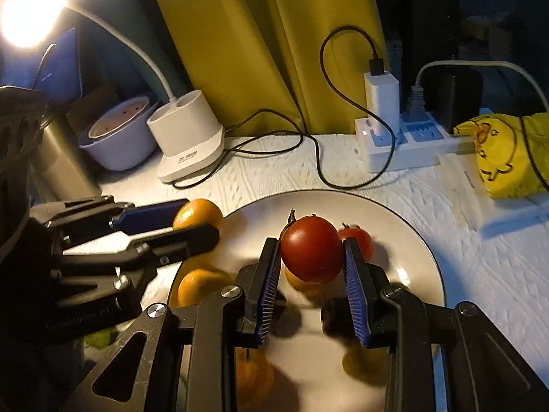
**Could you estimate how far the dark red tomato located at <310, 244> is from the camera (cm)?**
The dark red tomato located at <310, 244> has a depth from the camera of 11 cm.

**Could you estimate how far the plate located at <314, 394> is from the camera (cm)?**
The plate located at <314, 394> has a depth from the camera of 10 cm.

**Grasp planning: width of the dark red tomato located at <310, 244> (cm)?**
For the dark red tomato located at <310, 244>, the width is 3 cm.

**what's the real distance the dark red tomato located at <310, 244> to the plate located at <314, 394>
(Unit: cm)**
The distance of the dark red tomato located at <310, 244> from the plate located at <314, 394> is about 10 cm.

